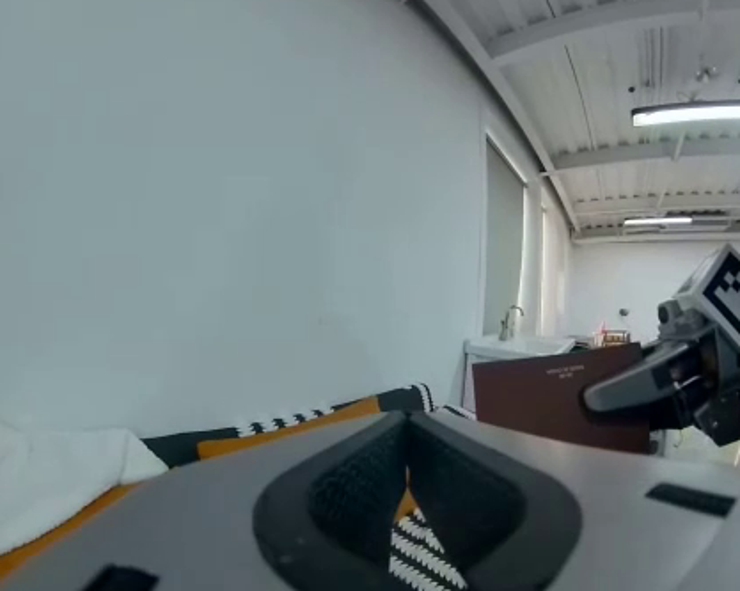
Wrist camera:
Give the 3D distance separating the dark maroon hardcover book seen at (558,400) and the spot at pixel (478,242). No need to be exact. Around 1.5 metres.
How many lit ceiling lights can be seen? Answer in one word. Two
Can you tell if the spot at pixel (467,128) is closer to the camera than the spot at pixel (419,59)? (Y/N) N.
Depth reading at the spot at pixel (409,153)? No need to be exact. The camera is 1.1 metres from the spot at pixel (409,153).
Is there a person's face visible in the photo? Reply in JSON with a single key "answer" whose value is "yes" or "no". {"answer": "no"}
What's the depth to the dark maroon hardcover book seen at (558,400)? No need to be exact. 0.2 metres.
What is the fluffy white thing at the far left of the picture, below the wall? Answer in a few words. A white cloth, like a towel
